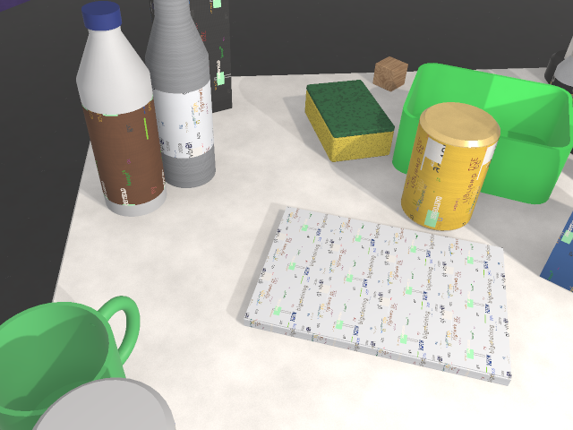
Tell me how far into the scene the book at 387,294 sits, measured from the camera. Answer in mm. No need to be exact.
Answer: The camera is separated from the book at 387,294 by 482 millimeters.
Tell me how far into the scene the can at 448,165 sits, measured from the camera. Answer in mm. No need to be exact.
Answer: The camera is separated from the can at 448,165 by 502 millimeters.
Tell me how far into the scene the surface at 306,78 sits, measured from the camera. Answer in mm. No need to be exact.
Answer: The camera is separated from the surface at 306,78 by 788 millimeters.
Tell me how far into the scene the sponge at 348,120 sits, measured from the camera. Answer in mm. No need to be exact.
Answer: The camera is separated from the sponge at 348,120 by 633 millimeters.
